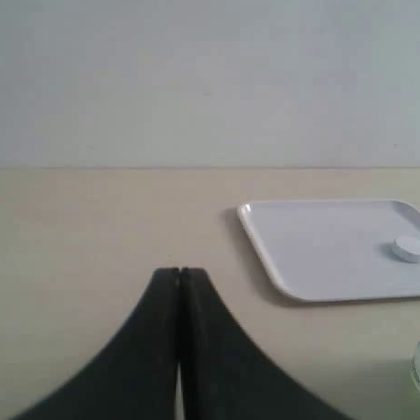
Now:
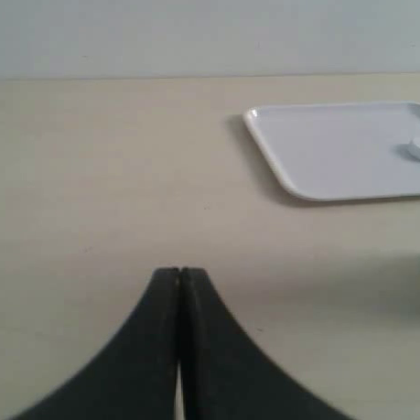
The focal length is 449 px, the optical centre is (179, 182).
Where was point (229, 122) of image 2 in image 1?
[223, 216]
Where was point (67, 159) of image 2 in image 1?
[71, 253]
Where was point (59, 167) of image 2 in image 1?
[63, 261]
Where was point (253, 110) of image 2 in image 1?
[247, 204]
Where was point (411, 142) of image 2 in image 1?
[394, 241]
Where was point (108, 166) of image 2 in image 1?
[109, 261]
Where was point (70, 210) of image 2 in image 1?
[72, 307]
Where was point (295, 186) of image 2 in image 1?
[286, 285]
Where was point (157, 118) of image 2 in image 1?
[157, 211]
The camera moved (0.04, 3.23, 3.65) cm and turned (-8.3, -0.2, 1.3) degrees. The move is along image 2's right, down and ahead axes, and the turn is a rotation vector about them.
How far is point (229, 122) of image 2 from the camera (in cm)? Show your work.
In image 1: (223, 216)
Lens distortion: small
Corrected for the turn = (223, 216) rotated by (8.3, 0.2, -1.3) degrees = (225, 150)
Disparity in y = 150 − 122 = 28 px
Pixels from centre = 150 − 182 = -32 px
Depth = (focal length × move down − pixels from centre × move ahead) ÷ disparity = (449 × 3.23 − (-32) × 3.65) ÷ 28 = (1450.27 − (-116.8)) ÷ 28 = 1567.07 ÷ 28 = 56.0 cm
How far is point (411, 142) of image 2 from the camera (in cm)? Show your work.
In image 1: (394, 241)
Lens distortion: small
Corrected for the turn = (394, 241) rotated by (8.3, 0.2, -1.3) degrees = (395, 171)
Disparity in y = 171 − 142 = 29 px
Pixels from centre = 171 − 182 = -11 px
Depth = (focal length × move down − pixels from centre × move ahead) ÷ disparity = (449 × 3.23 − (-11) × 3.65) ÷ 29 = (1450.27 − (-40.15)) ÷ 29 = 1490.42 ÷ 29 = 51.4 cm
